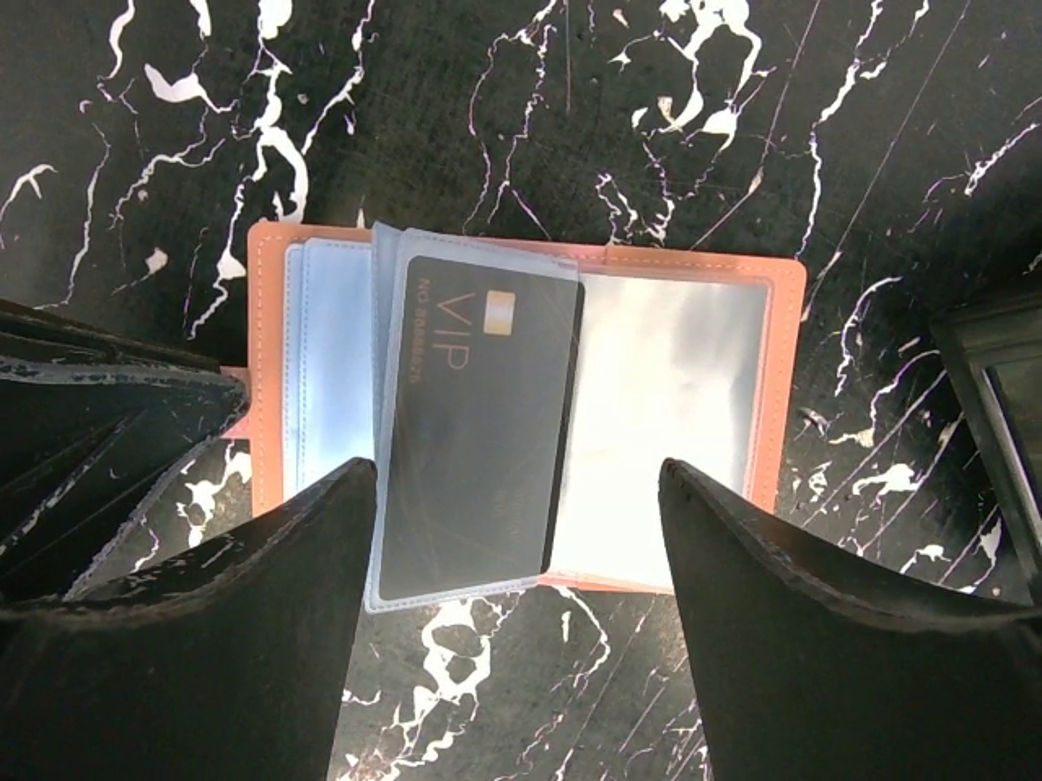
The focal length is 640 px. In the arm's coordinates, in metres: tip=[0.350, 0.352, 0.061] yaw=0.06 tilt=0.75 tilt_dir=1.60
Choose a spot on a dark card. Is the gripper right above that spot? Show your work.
Dark card: pixel (490, 334)
Going straight down, the gripper lands at: (519, 462)
Error right in the picture: about -0.006 m
Error up in the picture: about 0.033 m
Picture right, in the arm's axes = (cos(yaw), sin(yaw)) = (cos(0.06), sin(0.06)) = (0.998, 0.060)
Picture up, in the arm's axes = (-sin(yaw), cos(yaw)) = (-0.060, 0.998)
Move = error right * picture right + error up * picture up = -0.006 * (0.998, 0.060) + 0.033 * (-0.060, 0.998) = (-0.008, 0.033) m
Goal = tip + move = (0.350, 0.352) + (-0.008, 0.033) = (0.342, 0.385) m
Length of the move = sqrt((-0.008)^2 + 0.033^2) = 0.034 m
Lined up (within 0.02 m)? 0.034 >= 0.02, so no
